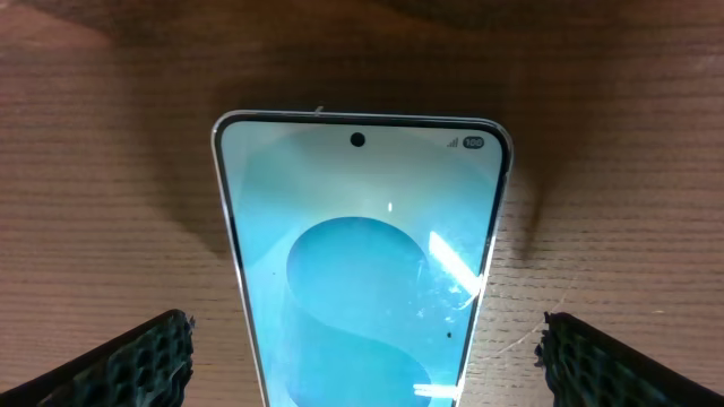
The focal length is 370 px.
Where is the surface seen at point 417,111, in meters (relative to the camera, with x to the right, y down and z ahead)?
(0.012, -0.022, 0.086)

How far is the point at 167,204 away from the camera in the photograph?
0.102 metres

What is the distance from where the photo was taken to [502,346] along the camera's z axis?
0.396ft

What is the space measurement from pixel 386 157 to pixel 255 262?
4.9cm

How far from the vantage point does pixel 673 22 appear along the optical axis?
0.074 metres

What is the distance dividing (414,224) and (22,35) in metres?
0.101

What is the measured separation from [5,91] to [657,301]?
185mm

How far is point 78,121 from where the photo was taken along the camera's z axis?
92 mm

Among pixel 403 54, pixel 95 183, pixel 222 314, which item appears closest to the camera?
pixel 403 54

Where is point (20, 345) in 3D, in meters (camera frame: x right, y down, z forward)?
(-0.128, 0.053, 0.136)

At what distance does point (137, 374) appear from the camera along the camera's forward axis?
78 millimetres

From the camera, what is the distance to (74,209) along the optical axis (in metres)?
0.105

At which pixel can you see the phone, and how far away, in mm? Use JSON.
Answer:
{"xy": [362, 227], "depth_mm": 96}

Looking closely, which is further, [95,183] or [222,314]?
[222,314]

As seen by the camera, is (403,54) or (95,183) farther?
(95,183)

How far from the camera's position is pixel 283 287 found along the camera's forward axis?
0.107 meters

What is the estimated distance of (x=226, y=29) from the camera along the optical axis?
80mm

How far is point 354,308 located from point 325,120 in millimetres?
56
